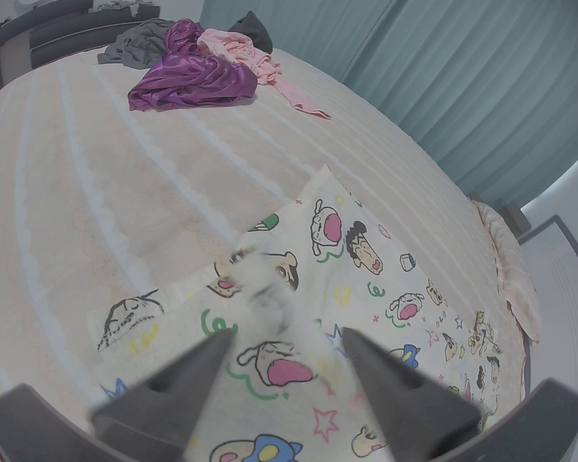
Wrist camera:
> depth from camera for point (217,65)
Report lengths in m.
Roughly 0.245 m.
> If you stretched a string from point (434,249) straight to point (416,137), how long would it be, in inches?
About 46.9 in apart.
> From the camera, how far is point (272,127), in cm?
It's about 29.0 cm away.
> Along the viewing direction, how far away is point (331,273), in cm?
The depth is 16.3 cm.
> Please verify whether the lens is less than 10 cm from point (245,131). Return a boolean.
False
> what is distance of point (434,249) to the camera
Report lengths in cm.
Point (434,249) sits about 30.0 cm away.
